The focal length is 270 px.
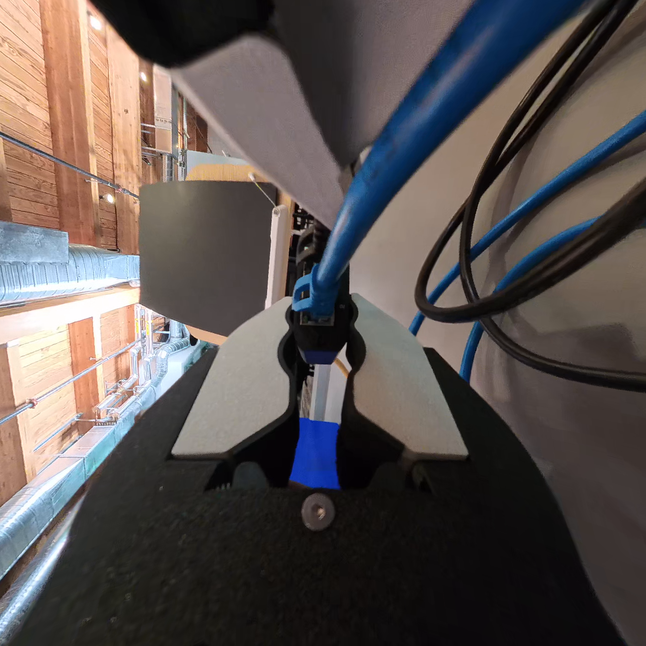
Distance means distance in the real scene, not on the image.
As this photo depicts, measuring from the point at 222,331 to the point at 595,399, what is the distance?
536 mm

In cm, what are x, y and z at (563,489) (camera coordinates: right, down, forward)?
(10.4, 7.2, 11.7)

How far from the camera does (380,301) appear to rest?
33.1 cm

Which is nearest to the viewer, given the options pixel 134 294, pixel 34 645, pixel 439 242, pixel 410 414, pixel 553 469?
pixel 34 645

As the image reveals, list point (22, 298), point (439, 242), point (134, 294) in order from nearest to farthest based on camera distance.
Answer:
point (439, 242) → point (22, 298) → point (134, 294)

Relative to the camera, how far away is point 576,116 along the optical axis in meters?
0.122

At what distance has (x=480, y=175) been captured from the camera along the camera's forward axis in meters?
0.157

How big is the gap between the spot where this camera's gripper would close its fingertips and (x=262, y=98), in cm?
10.9

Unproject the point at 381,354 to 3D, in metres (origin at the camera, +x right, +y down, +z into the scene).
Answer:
(0.020, 0.011, 0.091)

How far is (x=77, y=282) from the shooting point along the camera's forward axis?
100.38 inches

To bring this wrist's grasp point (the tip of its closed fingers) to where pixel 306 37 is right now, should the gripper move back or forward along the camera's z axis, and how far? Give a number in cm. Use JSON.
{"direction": "back", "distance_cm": 11.0}

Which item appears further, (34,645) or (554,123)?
(554,123)

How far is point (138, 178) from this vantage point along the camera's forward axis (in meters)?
4.486

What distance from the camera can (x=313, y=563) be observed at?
4.3 centimetres

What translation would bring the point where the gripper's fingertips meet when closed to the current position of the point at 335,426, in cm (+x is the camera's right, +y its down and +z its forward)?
(2.3, 18.5, 31.5)

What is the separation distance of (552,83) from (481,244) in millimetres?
79

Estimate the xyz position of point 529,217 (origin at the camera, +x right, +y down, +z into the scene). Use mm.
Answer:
(108, -55, 142)

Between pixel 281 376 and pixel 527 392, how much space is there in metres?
0.128

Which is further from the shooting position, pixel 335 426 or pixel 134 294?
pixel 134 294

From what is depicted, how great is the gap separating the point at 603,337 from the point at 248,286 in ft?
1.545

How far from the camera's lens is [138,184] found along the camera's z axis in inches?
179.24

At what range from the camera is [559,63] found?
0.122 metres

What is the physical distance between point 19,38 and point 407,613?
499.8 cm

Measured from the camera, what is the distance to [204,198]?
512 mm

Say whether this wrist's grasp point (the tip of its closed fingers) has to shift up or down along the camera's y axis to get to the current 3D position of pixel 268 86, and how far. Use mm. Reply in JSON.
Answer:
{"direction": "up", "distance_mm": 20}

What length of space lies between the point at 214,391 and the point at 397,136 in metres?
0.074
